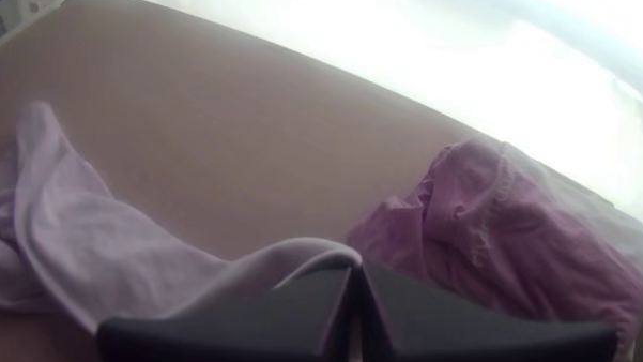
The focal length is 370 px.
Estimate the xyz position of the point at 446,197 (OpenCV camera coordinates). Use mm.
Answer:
(111, 15, 313)

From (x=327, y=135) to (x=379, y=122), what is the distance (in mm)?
79

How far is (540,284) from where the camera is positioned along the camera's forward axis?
0.276 meters

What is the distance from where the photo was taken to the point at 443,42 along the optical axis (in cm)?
62.1

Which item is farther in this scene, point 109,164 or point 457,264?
point 109,164

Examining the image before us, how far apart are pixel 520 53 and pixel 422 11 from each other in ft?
0.643

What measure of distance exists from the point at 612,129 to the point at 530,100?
0.184m

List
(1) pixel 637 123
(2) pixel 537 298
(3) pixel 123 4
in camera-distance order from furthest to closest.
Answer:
(3) pixel 123 4
(1) pixel 637 123
(2) pixel 537 298

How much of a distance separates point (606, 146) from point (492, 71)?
285 millimetres

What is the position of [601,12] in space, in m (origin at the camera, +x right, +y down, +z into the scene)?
(0.460, -0.284, 0.431)

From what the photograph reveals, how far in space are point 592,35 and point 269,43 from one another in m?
0.563

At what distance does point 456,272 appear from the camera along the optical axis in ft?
0.988

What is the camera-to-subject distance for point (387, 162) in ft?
1.493

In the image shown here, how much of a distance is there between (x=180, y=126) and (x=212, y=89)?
8.3 cm

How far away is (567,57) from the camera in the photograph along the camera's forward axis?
1.698 feet

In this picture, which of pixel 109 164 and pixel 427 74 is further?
pixel 427 74

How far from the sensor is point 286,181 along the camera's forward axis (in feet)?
1.378

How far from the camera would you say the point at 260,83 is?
51.9 cm

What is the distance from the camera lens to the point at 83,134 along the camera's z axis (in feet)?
1.398

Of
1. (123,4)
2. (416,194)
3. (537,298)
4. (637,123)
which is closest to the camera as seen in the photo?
(537,298)

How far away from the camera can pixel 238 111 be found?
1.571 feet

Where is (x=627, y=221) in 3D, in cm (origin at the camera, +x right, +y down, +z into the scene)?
(37.1, 5.2, 33.3)

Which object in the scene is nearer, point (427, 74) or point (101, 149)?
point (101, 149)
